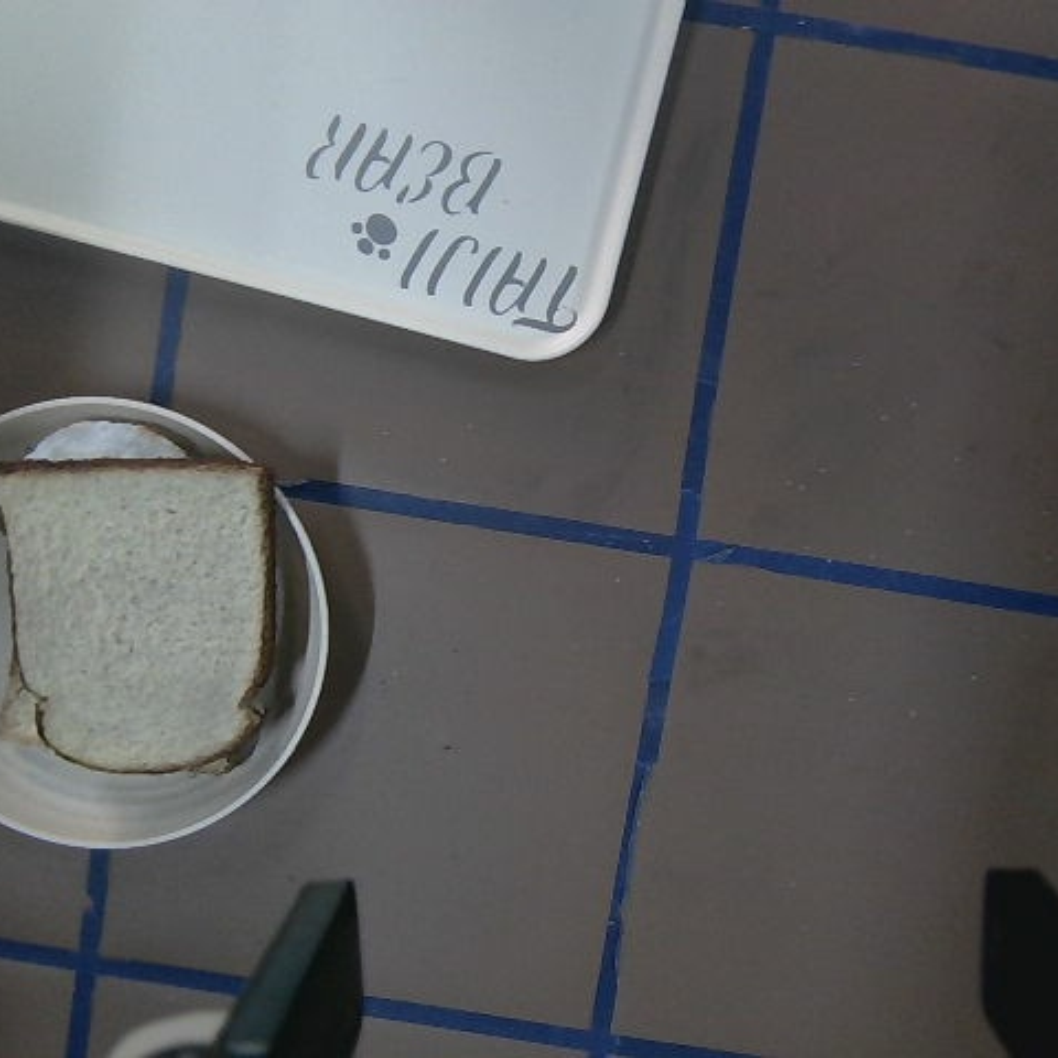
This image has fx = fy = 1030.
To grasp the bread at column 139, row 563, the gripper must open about 10.7cm.
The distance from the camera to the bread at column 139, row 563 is 43.1cm.
